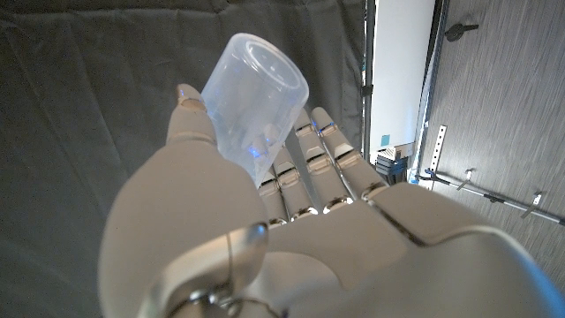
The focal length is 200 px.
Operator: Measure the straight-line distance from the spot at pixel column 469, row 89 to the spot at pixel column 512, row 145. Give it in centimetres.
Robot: 35.7 cm
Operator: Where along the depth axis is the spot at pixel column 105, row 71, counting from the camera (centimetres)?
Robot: 42.6 cm
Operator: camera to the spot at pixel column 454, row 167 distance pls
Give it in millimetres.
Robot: 1294 mm
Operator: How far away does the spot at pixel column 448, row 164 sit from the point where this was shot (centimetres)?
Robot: 132.7 cm
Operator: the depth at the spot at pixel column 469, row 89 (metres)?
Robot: 1.164 m
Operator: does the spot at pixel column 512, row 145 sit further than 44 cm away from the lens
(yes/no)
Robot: yes
